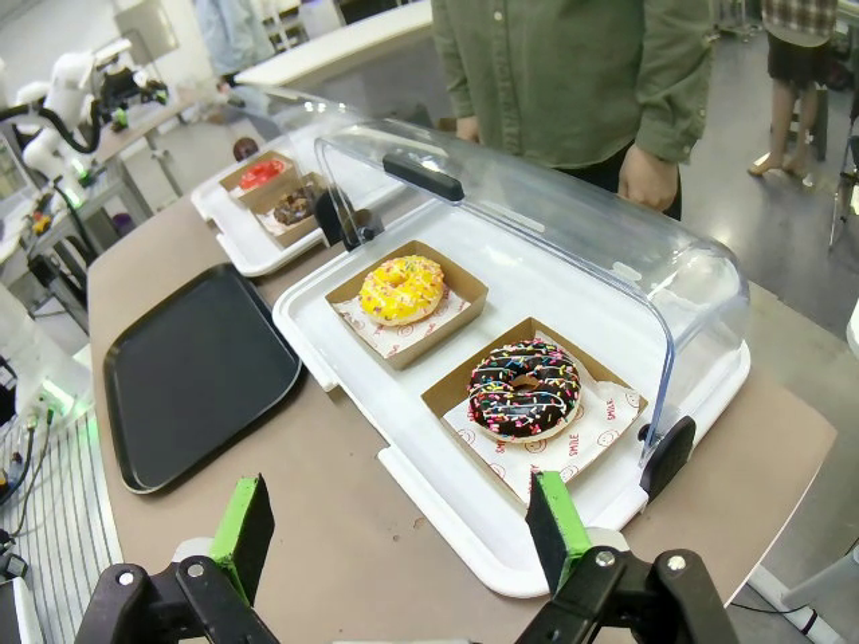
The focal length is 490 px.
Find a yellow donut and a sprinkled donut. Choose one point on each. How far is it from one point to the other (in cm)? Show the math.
Yellow donut: pixel (404, 289), depth ≈ 50.5 cm
Sprinkled donut: pixel (512, 412), depth ≈ 36.9 cm
Offset in the image plane ≈ 14.0 cm
Depth offset = 50.5 - 36.9 = 13.6 cm
Distance = √(offset in the image plane² + depth offset²) = √(14.0² + 13.6²) = 19.5 cm
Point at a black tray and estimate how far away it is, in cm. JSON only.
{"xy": [204, 362], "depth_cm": 56.9}
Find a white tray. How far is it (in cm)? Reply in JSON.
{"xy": [466, 506], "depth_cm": 36.4}
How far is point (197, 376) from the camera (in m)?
0.56
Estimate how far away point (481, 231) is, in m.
0.59
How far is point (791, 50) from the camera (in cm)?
120.8
